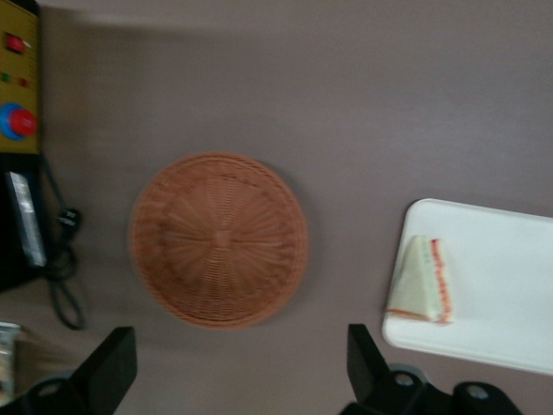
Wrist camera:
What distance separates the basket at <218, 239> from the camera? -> The depth at the basket at <218, 239> is 0.637 m.
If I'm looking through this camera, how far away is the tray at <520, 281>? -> The camera sees the tray at <520, 281> at a depth of 0.600 m.
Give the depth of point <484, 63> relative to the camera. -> The photo places point <484, 63> at a depth of 0.572 m.
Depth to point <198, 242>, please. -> Point <198, 242> appears at a camera distance of 0.642 m.
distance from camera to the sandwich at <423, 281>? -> The camera sees the sandwich at <423, 281> at a depth of 0.607 m.
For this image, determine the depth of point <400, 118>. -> The depth of point <400, 118> is 0.596 m.
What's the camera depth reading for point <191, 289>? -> Measured from the camera, point <191, 289> is 0.649 m away.
